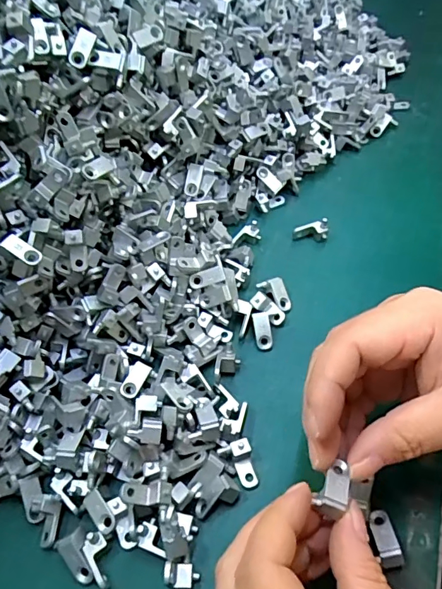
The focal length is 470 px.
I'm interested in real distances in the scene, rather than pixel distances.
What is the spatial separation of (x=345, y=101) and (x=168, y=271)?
0.223m

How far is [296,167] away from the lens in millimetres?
375

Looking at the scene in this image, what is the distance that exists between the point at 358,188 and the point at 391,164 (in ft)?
0.133

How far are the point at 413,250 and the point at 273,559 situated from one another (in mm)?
246

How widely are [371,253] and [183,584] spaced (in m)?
0.239

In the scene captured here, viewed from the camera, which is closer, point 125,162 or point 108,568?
point 108,568

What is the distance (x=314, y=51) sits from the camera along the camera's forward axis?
0.418 metres

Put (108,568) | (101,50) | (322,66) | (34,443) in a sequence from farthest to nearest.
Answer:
(322,66) > (101,50) > (34,443) > (108,568)

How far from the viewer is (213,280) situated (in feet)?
0.969

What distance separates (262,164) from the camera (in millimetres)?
353

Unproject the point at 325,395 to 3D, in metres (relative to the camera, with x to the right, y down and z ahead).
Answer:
(0.042, 0.041, 0.189)

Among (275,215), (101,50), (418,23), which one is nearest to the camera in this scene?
(101,50)

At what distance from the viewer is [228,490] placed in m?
0.232

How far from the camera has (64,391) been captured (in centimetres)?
25.3

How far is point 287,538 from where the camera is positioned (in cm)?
16.5

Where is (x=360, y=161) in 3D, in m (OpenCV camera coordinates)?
(0.116, -0.111, 0.388)

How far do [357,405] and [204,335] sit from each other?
100mm

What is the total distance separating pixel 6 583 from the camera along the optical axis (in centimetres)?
22.4

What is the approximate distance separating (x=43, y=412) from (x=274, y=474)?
0.132 meters

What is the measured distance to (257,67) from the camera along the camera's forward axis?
383 millimetres

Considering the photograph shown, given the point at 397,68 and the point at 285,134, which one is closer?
the point at 285,134

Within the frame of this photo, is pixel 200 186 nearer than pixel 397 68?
Yes

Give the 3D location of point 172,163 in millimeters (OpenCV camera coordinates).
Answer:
(-33, -89, 316)
